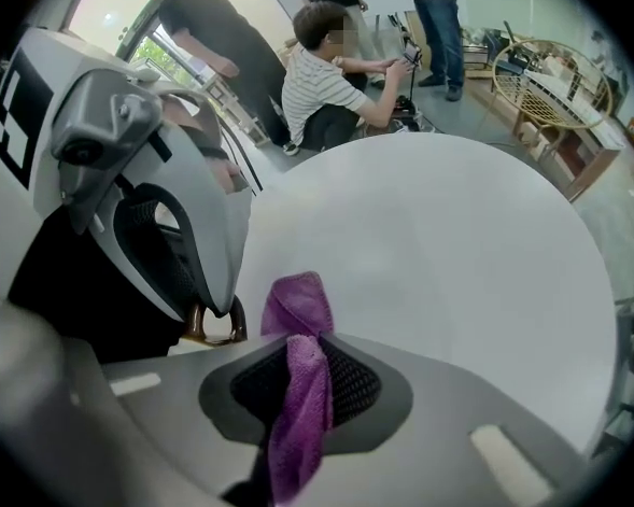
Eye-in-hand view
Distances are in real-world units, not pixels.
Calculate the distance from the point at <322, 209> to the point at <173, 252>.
Approximately 0.131 m.

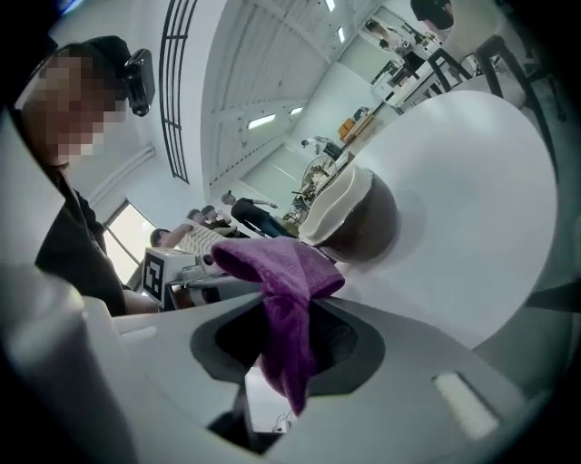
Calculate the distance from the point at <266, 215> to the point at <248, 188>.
Approximately 1.960 m.

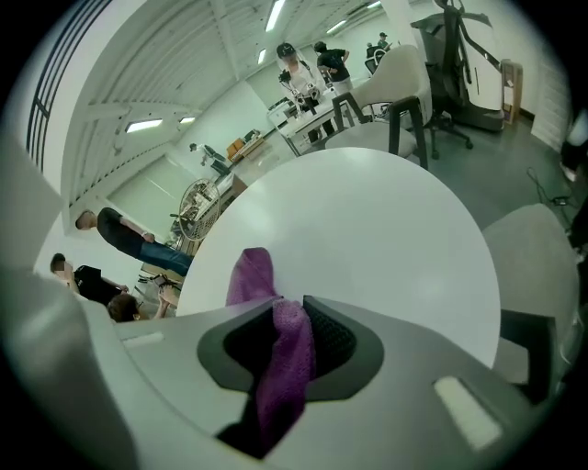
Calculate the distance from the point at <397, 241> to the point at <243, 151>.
Approximately 5.270 m.

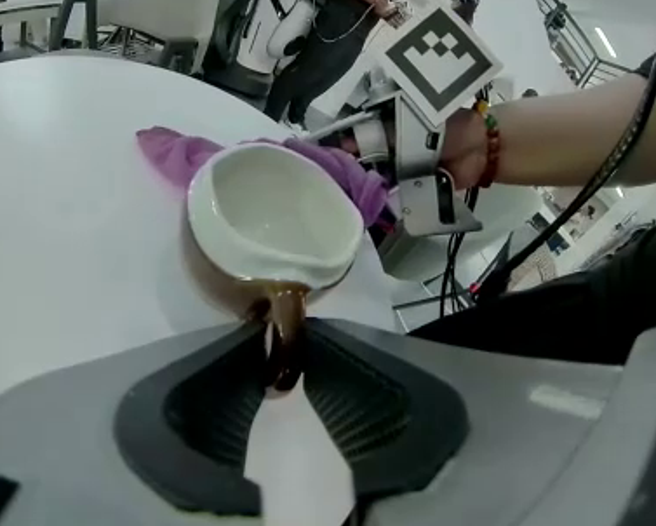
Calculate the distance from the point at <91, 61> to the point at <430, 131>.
Approximately 0.400 m.

